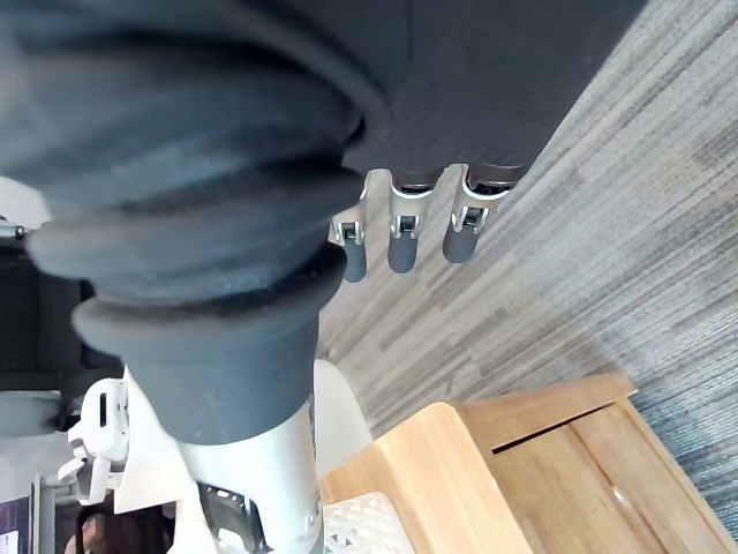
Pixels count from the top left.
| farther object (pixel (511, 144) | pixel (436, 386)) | pixel (436, 386) |
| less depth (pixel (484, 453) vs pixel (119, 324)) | pixel (119, 324) |
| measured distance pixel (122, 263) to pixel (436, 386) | 784mm |
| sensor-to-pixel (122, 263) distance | 47mm |
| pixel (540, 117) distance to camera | 71mm |
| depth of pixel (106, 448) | 588mm |
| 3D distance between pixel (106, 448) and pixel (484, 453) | 642mm |
